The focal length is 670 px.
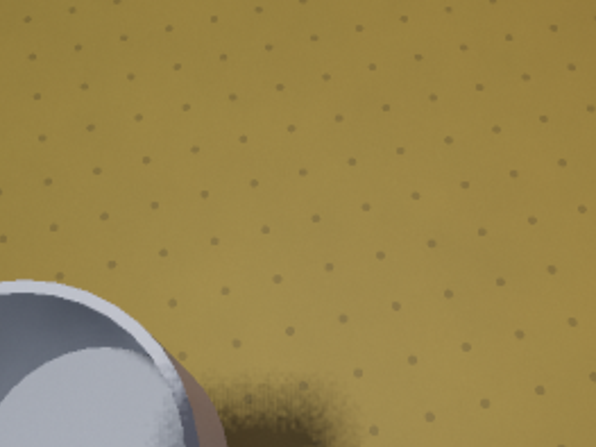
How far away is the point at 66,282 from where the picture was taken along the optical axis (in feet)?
0.802

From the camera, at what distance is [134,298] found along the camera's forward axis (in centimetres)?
24.3

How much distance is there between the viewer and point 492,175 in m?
0.263

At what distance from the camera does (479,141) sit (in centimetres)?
26.8

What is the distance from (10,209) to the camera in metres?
0.254

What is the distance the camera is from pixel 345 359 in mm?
238
